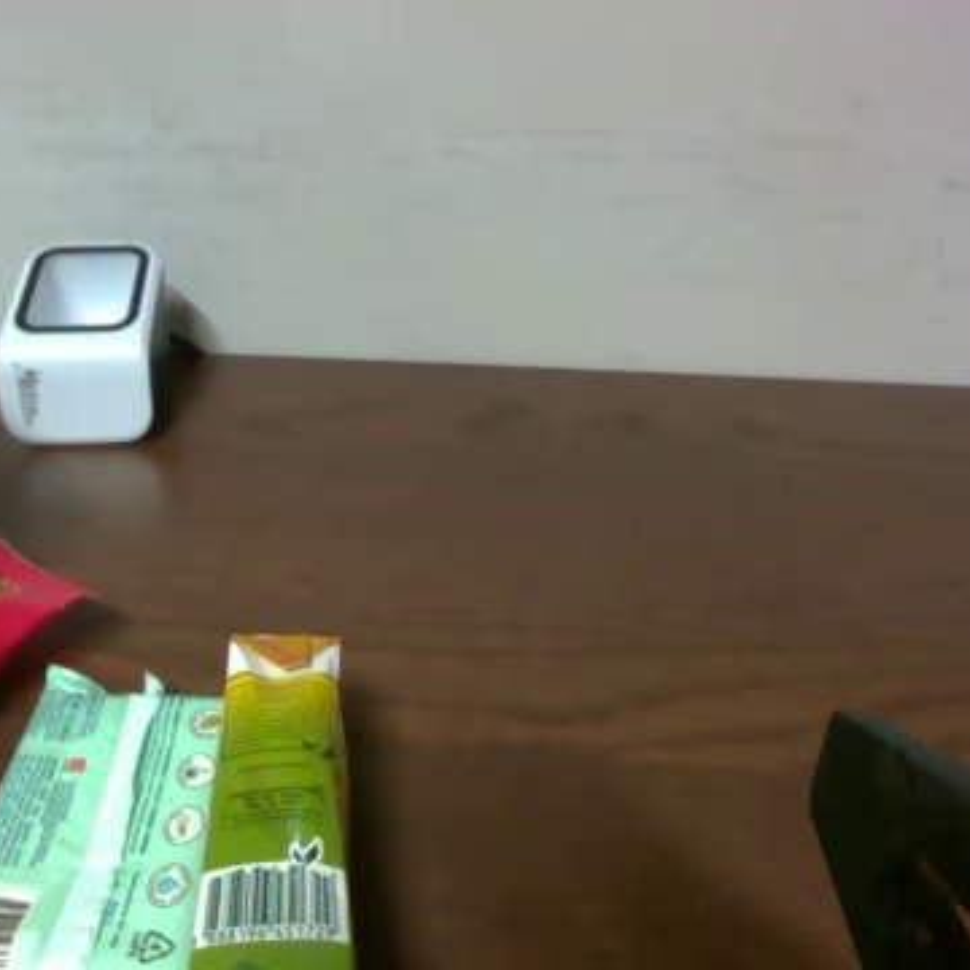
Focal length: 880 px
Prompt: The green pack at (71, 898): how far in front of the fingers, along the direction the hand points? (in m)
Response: 0.099 meters

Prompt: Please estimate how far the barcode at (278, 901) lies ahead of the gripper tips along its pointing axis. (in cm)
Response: 7.2 centimeters

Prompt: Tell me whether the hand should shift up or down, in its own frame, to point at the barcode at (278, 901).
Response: Down

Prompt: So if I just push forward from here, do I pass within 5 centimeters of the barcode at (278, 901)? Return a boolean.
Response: False

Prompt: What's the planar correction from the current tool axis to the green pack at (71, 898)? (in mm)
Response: Left by 80 millimeters / down by 135 millimeters

